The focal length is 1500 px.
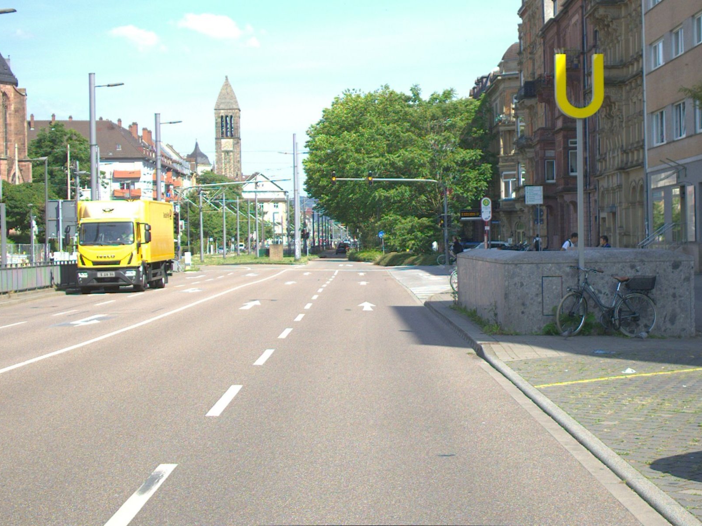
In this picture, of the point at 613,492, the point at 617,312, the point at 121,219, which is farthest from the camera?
the point at 121,219

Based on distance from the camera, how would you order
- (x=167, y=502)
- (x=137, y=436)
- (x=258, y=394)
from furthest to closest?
(x=258, y=394)
(x=137, y=436)
(x=167, y=502)

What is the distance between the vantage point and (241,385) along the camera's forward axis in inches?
633

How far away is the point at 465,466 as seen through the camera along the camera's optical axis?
1024cm

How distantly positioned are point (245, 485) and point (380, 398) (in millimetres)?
5465

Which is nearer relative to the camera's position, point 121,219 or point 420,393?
point 420,393

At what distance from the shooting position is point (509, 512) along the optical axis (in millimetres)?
8536

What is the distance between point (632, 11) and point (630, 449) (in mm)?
65915

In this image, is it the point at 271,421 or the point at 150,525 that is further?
the point at 271,421

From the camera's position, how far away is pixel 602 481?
966 cm

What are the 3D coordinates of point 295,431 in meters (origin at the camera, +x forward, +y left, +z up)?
(12.04, 0.44, -1.34)

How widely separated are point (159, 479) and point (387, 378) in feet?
25.0

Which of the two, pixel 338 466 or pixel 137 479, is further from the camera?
pixel 338 466

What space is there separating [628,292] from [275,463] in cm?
1441

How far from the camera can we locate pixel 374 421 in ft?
42.0

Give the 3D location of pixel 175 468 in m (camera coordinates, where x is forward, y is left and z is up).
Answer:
(10.14, 1.18, -1.37)

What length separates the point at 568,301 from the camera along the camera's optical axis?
78.5 feet

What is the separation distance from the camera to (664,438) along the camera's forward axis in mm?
11617

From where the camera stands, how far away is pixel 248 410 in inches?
542

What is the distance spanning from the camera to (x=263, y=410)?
1363cm

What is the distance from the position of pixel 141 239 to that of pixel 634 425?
137 feet

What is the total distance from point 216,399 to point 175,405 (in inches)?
25.3

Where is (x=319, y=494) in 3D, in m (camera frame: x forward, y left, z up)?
(9.10, 0.19, -1.39)
